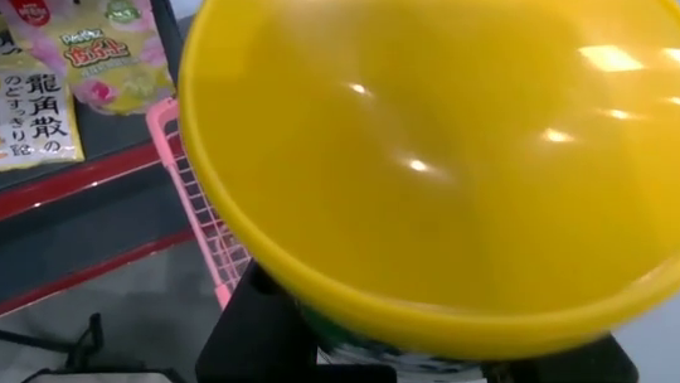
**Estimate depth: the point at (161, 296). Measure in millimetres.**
approx. 1103 mm

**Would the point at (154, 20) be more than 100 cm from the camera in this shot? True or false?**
false

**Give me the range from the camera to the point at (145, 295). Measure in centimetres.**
approx. 109.7 cm

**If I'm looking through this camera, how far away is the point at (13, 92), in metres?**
approx. 0.650 m

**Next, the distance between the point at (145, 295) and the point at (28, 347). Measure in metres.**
approx. 0.267 m

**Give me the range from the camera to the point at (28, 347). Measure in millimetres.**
approx. 1021 mm

